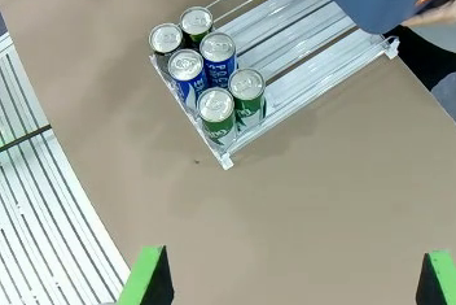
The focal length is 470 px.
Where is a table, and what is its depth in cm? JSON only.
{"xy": [391, 235], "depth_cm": 72.9}
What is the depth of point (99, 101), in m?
0.788
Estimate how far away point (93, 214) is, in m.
0.850
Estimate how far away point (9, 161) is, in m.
0.877
